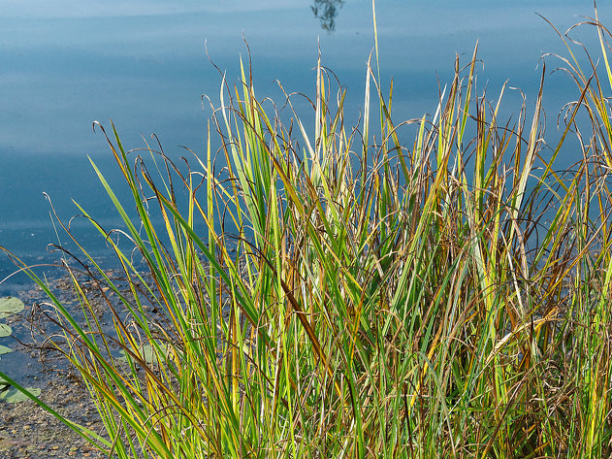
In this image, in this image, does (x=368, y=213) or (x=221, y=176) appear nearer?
(x=368, y=213)

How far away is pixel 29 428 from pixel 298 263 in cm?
137

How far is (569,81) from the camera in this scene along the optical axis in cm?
473

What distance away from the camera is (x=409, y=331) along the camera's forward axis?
122cm

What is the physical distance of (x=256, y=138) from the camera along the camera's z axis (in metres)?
1.45

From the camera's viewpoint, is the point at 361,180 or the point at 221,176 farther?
the point at 221,176

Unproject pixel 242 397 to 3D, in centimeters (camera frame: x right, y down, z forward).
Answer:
(-10, 26, 137)

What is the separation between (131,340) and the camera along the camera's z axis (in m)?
1.44

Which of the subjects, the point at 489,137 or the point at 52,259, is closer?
the point at 489,137

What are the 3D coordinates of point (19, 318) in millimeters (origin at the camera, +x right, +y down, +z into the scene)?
(-971, 303, 2990)

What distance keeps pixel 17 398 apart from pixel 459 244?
5.55 ft

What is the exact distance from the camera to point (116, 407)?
1.35 m

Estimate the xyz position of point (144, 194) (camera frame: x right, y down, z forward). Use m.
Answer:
(-0.64, -0.14, 3.55)

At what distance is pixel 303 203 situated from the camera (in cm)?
134

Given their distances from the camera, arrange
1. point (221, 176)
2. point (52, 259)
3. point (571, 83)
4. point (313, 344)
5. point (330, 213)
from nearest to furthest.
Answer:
point (313, 344) < point (330, 213) < point (221, 176) < point (52, 259) < point (571, 83)

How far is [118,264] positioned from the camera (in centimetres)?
342

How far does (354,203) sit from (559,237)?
332mm

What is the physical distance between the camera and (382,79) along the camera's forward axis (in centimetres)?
487

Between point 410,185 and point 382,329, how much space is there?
1.04 ft

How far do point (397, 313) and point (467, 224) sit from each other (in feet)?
1.00

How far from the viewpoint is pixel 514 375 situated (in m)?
1.20

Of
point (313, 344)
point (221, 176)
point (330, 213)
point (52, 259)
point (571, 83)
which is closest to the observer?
point (313, 344)

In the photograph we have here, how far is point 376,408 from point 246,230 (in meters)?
1.57
